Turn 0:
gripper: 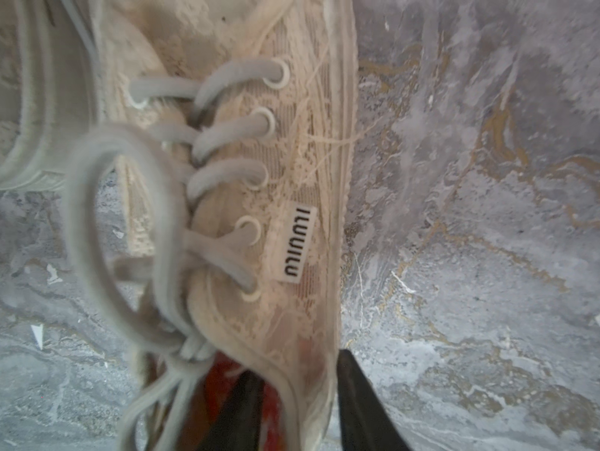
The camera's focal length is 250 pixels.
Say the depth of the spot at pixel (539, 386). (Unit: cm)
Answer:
~14.3 centimeters.
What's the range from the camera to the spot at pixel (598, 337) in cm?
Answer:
~13.3 centimeters.
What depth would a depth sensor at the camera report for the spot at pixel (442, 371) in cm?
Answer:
~14.9 centimeters.
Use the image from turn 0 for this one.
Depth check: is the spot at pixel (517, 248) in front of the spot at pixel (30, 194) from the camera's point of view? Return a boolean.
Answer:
True
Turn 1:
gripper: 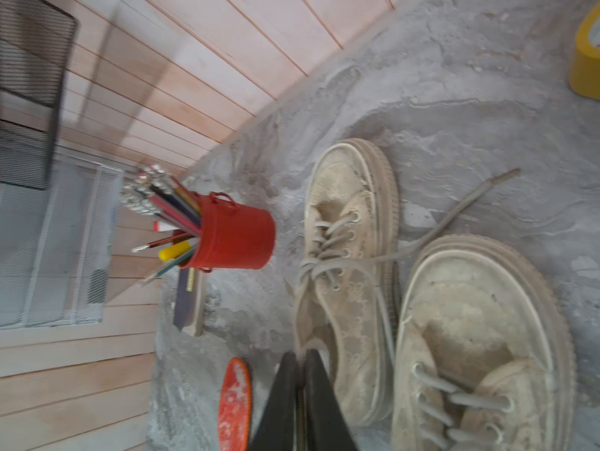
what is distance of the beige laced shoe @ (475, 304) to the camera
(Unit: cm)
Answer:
~16.4 centimeters.
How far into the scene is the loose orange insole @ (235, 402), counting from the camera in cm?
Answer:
~38.8 centimeters.
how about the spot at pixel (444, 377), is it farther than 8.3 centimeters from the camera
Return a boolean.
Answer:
True
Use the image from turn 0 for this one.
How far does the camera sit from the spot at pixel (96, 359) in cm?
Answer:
~18.2 centimeters.
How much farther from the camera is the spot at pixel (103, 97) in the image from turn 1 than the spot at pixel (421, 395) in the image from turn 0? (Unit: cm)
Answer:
32.7 centimeters.
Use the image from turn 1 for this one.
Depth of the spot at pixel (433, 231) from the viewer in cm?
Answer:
~22.5 centimeters.
